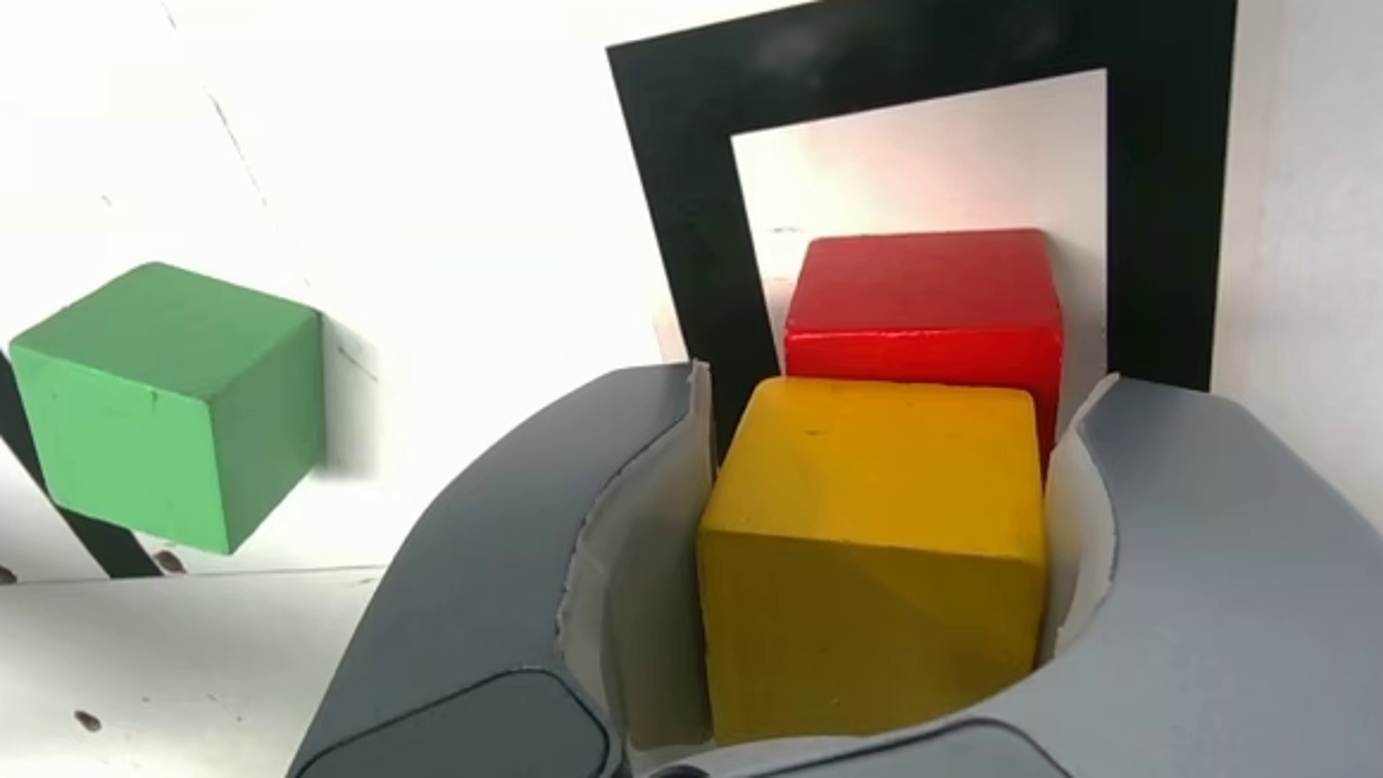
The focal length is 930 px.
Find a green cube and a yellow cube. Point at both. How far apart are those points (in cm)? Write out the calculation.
Green cube: at (174, 389), depth ≈ 16.9 cm
Yellow cube: at (872, 524), depth ≈ 10.8 cm
Offset in the image plane ≈ 11.8 cm
Depth offset = 16.9 − 10.8 = 6.1 cm
Distance = √(offset in the image plane² + depth offset²) = √(11.8² + 6.1²) = 13.3 cm
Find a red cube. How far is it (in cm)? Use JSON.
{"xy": [898, 305], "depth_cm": 14.1}
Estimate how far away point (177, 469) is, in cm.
17.9
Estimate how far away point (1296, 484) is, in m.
0.081
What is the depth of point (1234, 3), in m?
0.137
